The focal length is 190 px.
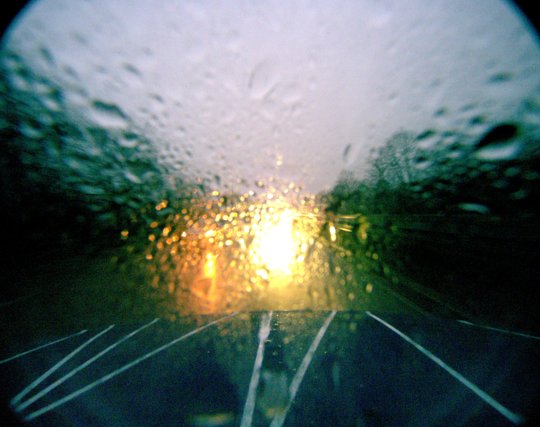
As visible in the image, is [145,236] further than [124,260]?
Yes

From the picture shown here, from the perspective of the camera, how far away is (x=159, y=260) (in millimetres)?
7743

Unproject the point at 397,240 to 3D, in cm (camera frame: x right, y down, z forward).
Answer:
(374, 75, 560)

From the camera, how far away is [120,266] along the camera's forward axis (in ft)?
22.7

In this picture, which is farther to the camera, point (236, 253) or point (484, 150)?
point (484, 150)

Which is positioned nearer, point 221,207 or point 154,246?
point 154,246

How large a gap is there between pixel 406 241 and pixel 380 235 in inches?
49.9

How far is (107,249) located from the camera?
11.2 metres

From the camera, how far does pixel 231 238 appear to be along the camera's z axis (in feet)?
45.7

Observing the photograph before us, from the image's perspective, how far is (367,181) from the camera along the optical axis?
42.6 meters

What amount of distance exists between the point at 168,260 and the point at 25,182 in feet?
34.4

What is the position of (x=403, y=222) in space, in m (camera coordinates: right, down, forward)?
(3.98, 0.21, 5.68)

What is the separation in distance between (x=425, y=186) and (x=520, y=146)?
1053cm

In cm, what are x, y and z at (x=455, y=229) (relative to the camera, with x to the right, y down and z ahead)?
(387, 29, 397)

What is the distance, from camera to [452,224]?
4.08 m

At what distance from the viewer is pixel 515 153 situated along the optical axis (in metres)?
15.4

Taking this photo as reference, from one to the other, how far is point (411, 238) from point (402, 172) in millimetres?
34241

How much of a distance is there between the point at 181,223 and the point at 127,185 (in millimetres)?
9234

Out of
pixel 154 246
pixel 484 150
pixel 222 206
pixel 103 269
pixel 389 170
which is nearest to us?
pixel 103 269

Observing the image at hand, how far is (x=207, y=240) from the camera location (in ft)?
32.5

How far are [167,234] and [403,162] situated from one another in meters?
37.6

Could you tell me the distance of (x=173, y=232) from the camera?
2022 centimetres

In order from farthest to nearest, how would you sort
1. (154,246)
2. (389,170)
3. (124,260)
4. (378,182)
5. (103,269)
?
(378,182)
(389,170)
(154,246)
(124,260)
(103,269)
